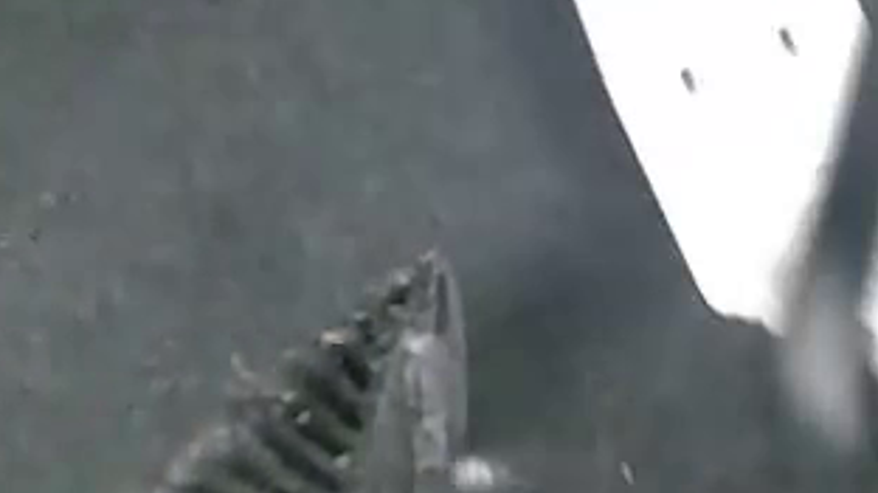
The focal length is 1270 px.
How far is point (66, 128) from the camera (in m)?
0.16
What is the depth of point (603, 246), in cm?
17.3
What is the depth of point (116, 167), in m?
0.16
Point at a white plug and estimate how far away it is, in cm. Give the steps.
Position in the image: (719, 7)
Edges: (620, 114), (858, 5)
Size in the image = √((858 - 620)² + (114 - 5)²) = 262 px
True size ≈ 3.3 cm
Depth = focal length · true size / size in the image = 1270 · 3.3 / 262 = 16.0 cm
